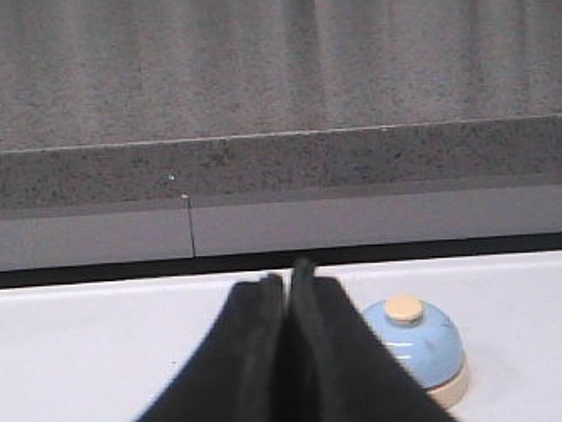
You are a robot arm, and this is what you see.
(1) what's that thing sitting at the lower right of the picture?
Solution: it's a light blue dome with a cream knob on top and a tan base, looks like a desk bell.
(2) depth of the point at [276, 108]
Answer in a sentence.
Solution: The distance from the camera to the point at [276, 108] is 56.2 cm.
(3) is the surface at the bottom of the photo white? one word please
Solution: yes
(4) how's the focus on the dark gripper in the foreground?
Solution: pretty blurry
